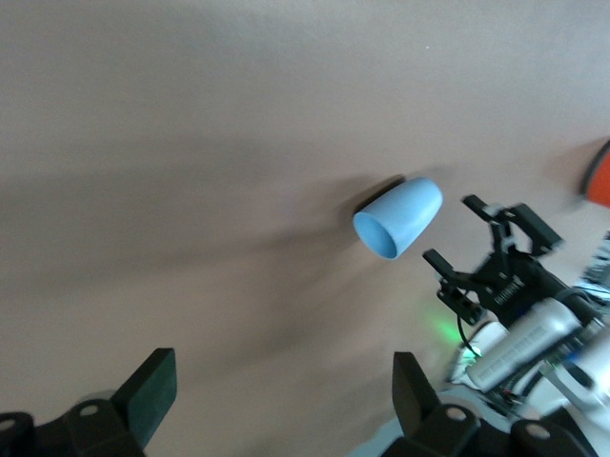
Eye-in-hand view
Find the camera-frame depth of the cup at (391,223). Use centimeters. About 45.5 cm from the camera.
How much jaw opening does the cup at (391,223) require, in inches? Roughly 2.8 in.
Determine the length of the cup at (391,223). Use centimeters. 12.4 cm.
